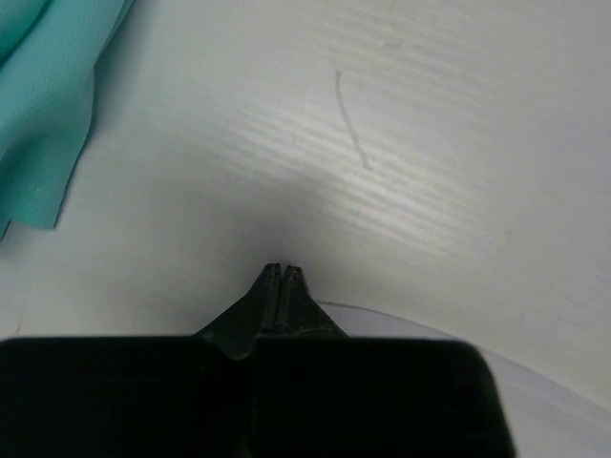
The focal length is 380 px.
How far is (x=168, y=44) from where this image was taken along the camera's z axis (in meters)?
0.143

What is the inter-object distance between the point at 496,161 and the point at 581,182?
3.5cm

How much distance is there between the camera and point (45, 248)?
151 millimetres

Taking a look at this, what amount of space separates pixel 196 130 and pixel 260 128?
2.5 centimetres

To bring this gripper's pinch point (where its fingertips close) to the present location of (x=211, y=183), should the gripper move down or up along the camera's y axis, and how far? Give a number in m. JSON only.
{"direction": "up", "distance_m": 0.036}

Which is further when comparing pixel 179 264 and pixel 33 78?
pixel 179 264

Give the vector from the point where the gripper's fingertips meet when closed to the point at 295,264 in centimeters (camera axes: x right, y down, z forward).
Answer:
(0.4, -0.4, 0.1)

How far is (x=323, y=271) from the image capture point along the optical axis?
15.1cm

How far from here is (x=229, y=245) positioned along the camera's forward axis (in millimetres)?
150

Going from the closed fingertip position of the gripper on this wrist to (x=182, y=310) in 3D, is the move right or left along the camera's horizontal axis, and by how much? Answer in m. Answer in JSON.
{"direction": "left", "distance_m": 0.042}

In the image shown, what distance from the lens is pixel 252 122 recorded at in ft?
0.478

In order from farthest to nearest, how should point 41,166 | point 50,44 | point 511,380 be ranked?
point 511,380
point 41,166
point 50,44

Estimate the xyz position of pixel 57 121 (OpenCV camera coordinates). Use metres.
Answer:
(-0.082, -0.038, 0.127)

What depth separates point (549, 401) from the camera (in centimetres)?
15.6

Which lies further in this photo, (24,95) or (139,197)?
(139,197)

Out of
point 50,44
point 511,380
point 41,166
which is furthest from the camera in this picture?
point 511,380

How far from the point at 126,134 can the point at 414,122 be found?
0.113m

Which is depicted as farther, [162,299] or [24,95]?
[162,299]

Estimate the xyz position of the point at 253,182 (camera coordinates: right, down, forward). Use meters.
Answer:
(-0.018, -0.020, 0.148)

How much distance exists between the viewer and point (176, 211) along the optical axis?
0.489 feet

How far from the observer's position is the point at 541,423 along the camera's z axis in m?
0.157

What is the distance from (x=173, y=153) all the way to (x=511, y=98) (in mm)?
133

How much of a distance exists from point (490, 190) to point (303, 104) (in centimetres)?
8.1

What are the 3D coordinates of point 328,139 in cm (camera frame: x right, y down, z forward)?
(1.2, -3.6, 14.6)

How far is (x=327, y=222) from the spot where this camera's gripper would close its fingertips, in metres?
0.027

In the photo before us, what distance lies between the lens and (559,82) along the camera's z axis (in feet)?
0.470

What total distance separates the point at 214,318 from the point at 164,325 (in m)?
0.021
